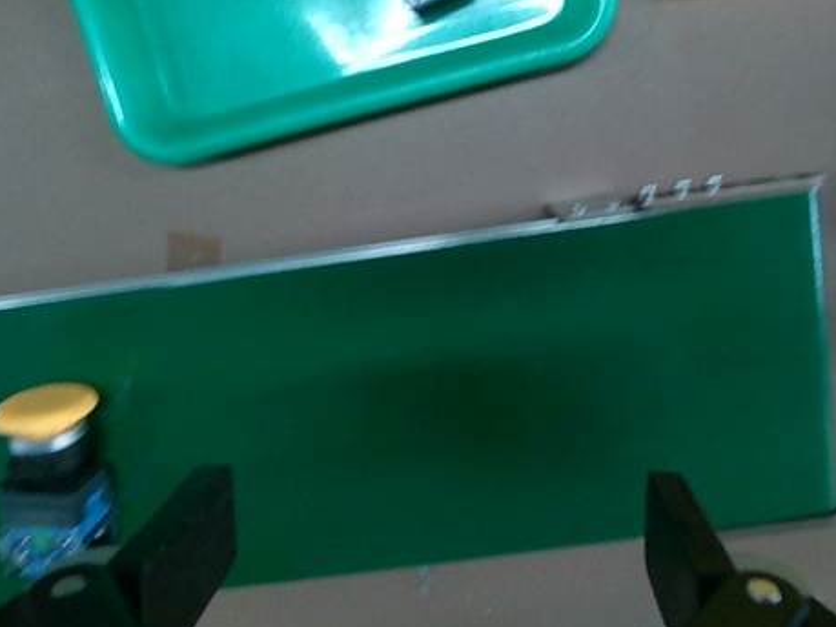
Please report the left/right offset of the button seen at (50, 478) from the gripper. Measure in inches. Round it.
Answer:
7 inches left, roughly.
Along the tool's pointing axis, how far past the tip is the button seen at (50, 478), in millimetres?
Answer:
About 136 millimetres, forward only.
